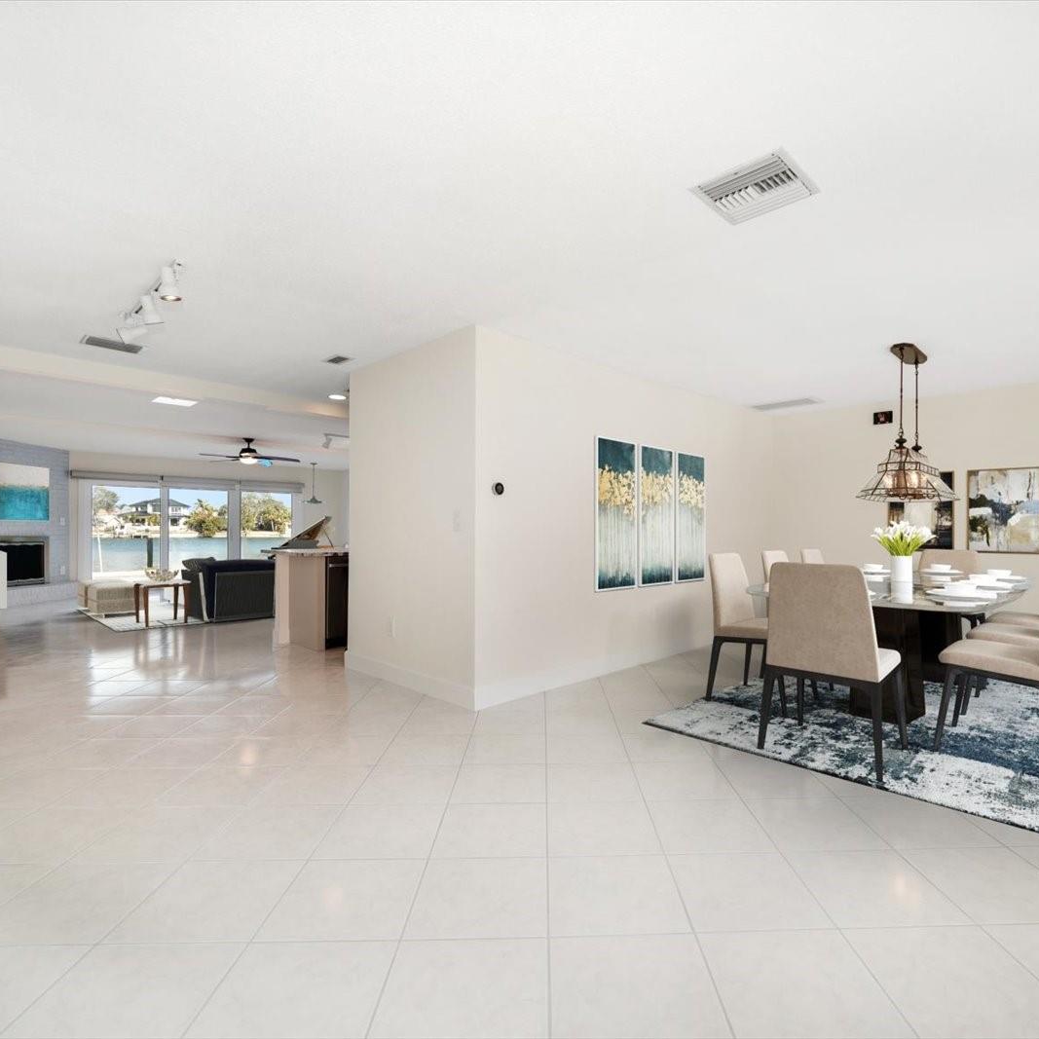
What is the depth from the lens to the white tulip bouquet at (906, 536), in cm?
399.0
